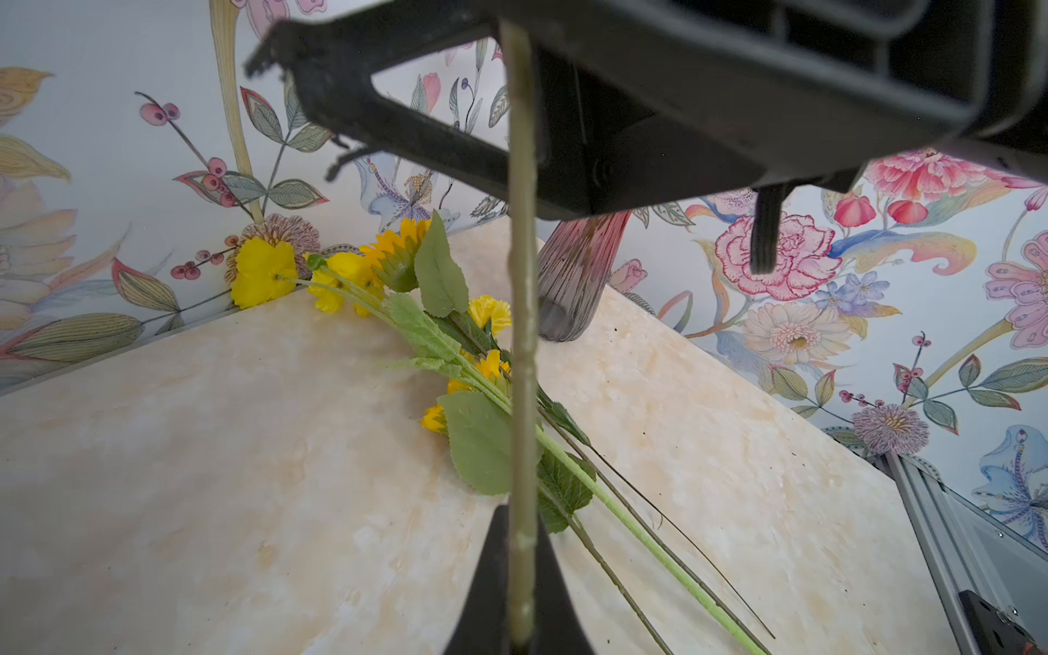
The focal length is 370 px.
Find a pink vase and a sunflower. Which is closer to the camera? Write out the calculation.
Pink vase: pixel (576, 255), depth ≈ 41.0 cm
Sunflower: pixel (391, 255), depth ≈ 33.6 cm
Compare the depths: 33.6 < 41.0
Answer: sunflower
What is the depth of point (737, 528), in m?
0.36
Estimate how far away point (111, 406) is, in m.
0.24
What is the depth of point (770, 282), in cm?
58.6
